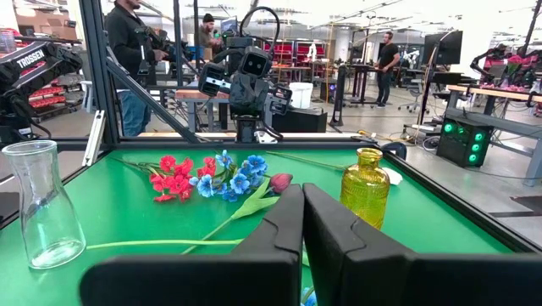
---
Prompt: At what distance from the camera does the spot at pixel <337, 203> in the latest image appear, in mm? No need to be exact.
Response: 84

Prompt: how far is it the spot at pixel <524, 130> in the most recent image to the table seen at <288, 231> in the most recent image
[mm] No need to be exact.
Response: 3449

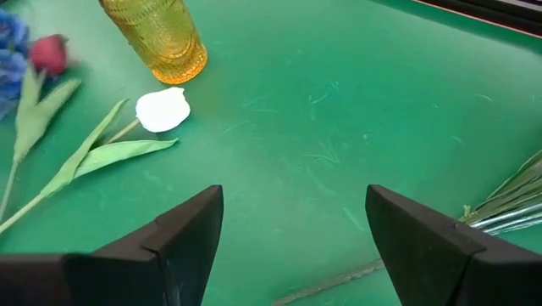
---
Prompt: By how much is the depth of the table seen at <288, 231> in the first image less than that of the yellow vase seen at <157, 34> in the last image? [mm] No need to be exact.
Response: 165

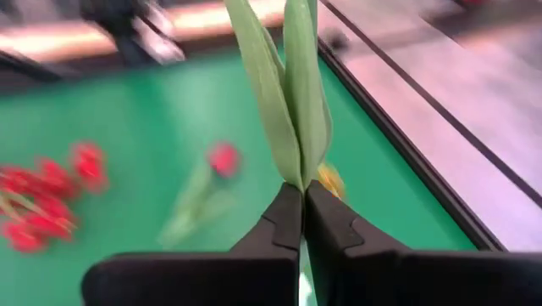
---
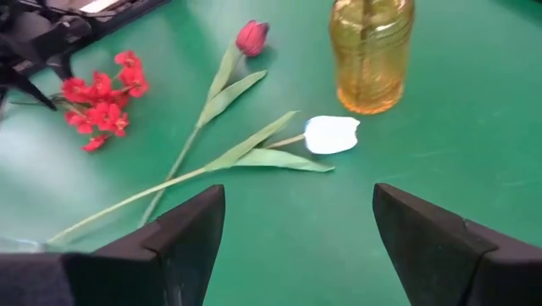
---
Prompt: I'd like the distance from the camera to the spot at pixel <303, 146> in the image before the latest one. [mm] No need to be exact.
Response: 102

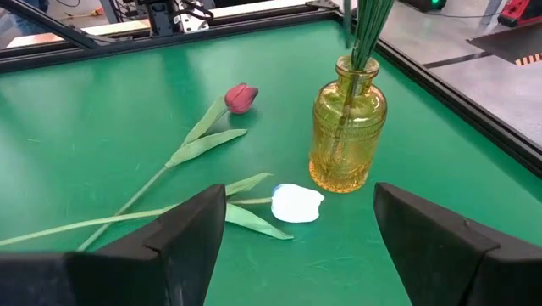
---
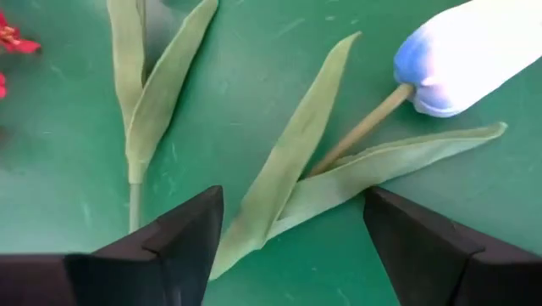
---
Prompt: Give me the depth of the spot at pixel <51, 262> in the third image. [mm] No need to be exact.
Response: 310

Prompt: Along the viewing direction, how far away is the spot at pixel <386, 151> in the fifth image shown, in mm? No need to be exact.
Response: 318

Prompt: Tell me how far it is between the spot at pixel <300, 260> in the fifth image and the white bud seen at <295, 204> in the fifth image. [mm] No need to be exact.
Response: 48

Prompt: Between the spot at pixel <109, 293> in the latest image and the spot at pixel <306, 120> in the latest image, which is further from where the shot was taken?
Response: spot at pixel <306, 120> in the latest image

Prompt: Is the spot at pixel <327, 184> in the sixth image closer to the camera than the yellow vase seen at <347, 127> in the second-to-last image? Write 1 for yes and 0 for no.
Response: 1

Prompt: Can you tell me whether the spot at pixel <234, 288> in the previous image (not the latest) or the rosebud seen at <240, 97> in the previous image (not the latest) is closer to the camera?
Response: spot at pixel <234, 288> in the previous image (not the latest)

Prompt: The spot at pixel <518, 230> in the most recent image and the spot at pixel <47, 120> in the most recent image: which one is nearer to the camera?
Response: spot at pixel <518, 230> in the most recent image

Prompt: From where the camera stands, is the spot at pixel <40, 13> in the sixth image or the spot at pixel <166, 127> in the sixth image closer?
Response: spot at pixel <166, 127> in the sixth image

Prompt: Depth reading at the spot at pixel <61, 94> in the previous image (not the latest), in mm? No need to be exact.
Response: 439

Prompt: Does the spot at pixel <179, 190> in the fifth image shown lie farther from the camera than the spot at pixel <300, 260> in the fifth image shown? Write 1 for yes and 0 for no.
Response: 1

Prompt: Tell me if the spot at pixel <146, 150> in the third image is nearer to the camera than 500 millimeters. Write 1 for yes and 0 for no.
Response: 1

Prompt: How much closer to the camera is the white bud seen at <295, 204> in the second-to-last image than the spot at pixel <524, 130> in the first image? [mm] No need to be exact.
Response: 2290

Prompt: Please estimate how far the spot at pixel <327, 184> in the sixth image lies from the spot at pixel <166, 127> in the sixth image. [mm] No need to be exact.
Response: 73

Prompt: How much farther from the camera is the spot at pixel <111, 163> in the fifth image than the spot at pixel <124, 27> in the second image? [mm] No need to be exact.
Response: 97

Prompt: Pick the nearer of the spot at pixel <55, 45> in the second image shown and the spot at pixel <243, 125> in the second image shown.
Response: spot at pixel <243, 125> in the second image shown

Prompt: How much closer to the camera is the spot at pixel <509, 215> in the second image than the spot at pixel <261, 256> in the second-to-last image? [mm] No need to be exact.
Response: 66

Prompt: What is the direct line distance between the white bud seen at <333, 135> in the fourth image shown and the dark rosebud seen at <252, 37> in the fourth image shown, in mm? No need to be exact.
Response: 172

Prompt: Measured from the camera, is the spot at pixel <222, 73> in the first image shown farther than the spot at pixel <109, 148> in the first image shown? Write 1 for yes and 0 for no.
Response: 0

